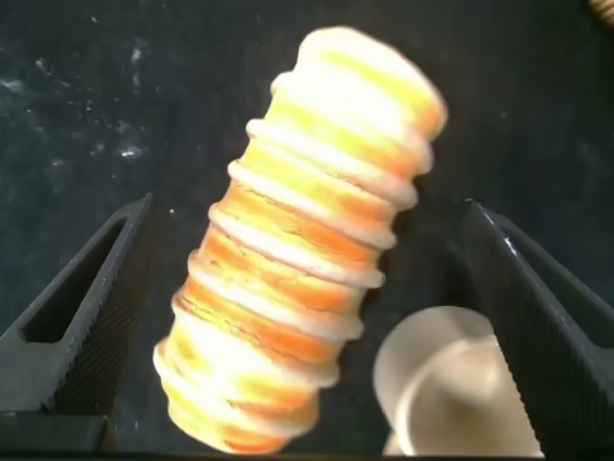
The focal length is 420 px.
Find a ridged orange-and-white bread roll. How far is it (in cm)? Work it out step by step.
Location: (301, 243)
Opposite edges: (211, 207), (383, 281)
Size in the image = √((383 - 211)² + (281 - 207)²) = 187 px
Actual size ≈ 6.2 cm
Depth = focal length · actual size / size in the image = 420 · 6.2 / 187 = 13.9 cm
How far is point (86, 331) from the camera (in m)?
0.08
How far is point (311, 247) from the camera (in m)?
0.13
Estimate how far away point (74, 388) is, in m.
0.07
